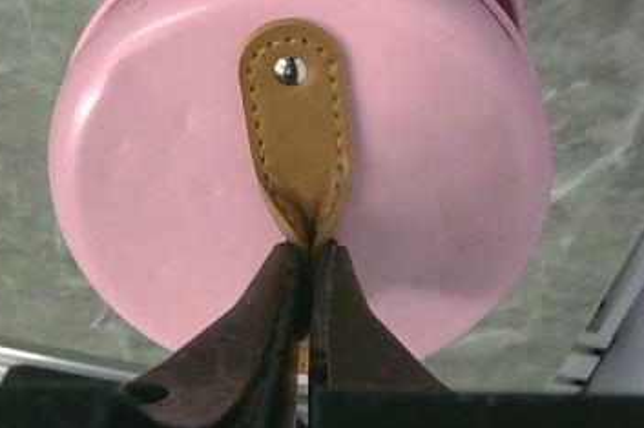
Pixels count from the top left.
<question>How wide is the tan leather strap, so I know how far to open the claw?</question>
<answer>18 millimetres</answer>
<question>Looking at this photo, what's the depth of the pink lid @ (166, 223)?</question>
<answer>148 millimetres</answer>
